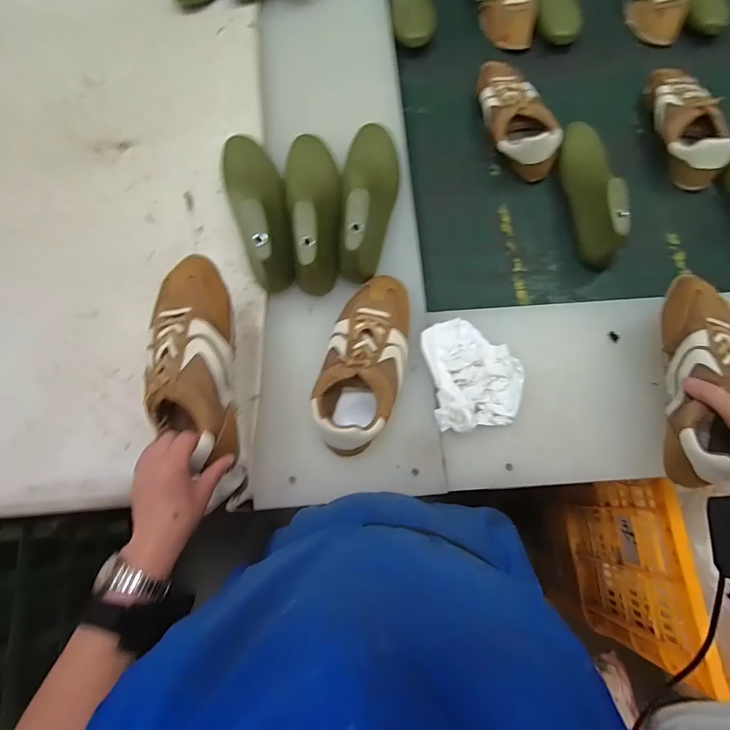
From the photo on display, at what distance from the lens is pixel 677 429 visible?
466 mm

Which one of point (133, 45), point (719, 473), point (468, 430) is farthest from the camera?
point (133, 45)

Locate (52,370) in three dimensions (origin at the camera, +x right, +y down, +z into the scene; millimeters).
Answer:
(-424, 8, 582)

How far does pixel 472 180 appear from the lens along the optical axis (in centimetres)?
70.7

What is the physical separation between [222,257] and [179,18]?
507 millimetres

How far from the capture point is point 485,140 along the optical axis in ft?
2.391

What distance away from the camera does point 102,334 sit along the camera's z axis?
1.980 feet

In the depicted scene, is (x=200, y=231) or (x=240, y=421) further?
(x=200, y=231)

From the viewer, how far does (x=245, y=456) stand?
0.550 metres

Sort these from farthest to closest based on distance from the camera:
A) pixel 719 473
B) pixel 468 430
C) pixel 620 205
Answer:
pixel 620 205 > pixel 468 430 > pixel 719 473

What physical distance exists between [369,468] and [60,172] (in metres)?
0.690

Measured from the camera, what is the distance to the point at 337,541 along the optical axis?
312 millimetres

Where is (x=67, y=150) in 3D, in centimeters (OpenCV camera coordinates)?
(-48.4, -35.0, 69.7)

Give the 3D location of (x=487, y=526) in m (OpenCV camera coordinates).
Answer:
(0.132, 0.174, 0.463)

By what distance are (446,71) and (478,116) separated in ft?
0.440

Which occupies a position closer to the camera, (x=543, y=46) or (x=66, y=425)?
(x=66, y=425)

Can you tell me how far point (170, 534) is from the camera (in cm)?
39.3

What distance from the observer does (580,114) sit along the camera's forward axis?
797mm

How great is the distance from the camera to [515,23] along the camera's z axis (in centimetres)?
77.6

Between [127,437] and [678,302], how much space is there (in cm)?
70.4

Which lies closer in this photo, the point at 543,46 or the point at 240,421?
the point at 240,421

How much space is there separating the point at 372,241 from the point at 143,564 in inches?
18.41

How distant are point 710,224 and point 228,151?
30.66 inches
